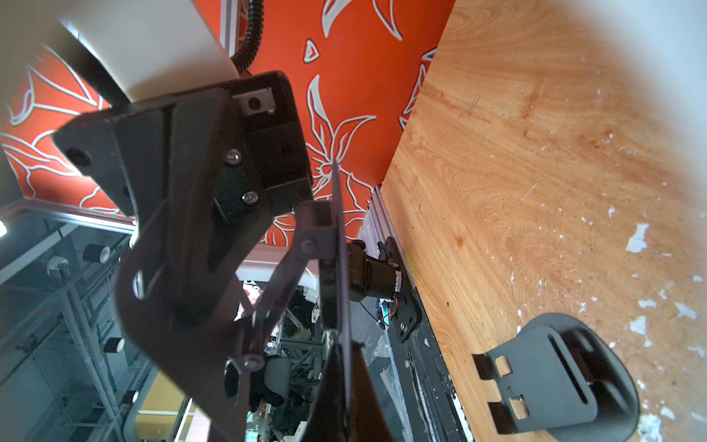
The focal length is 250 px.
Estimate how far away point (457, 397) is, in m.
0.294
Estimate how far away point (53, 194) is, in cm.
68.4
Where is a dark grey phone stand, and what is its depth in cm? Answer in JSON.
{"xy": [568, 379], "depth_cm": 17.6}
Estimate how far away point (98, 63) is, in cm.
11.1
